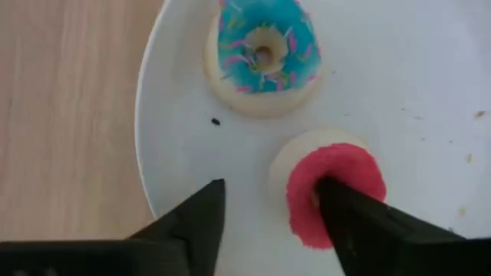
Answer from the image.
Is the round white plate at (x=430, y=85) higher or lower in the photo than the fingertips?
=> higher
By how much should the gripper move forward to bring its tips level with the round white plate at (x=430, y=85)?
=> 1.8cm
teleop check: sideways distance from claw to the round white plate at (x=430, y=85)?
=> right: 7.3cm
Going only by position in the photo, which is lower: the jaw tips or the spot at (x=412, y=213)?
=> the spot at (x=412, y=213)
